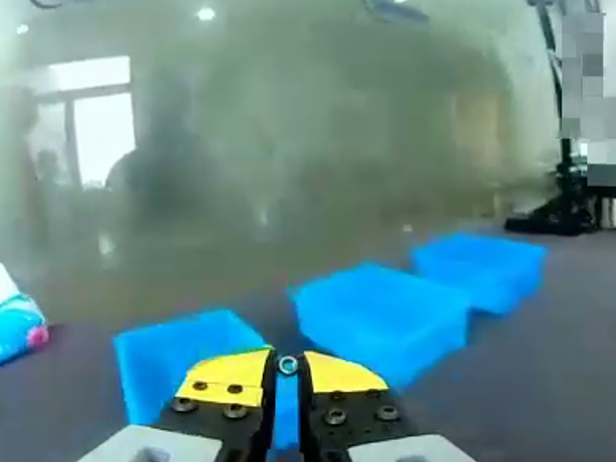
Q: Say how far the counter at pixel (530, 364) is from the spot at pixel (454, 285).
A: 15.6 centimeters.
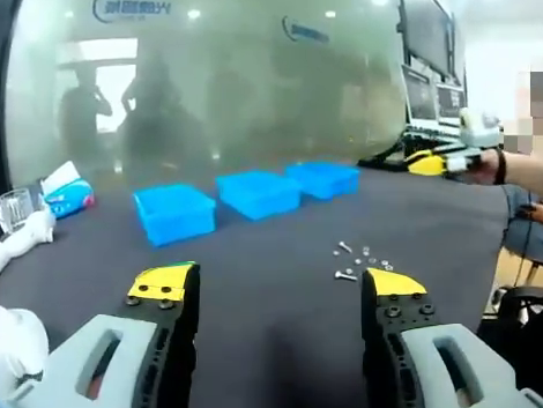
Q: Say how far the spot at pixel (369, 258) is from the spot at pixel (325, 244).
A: 7.1 centimeters.
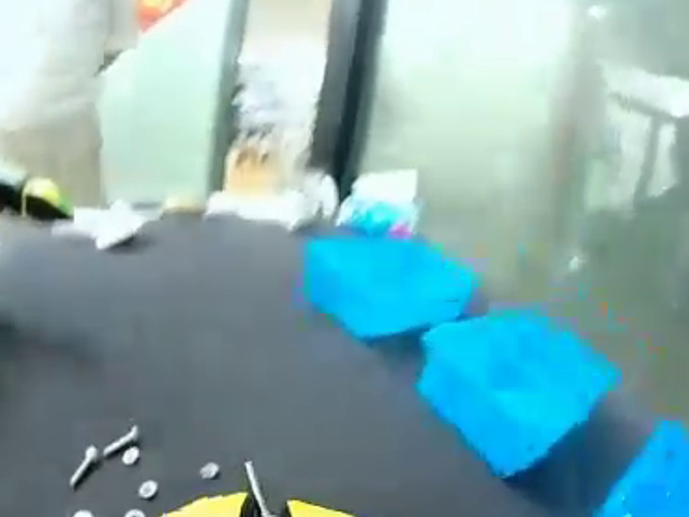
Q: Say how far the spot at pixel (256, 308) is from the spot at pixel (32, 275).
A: 25.7 centimeters.
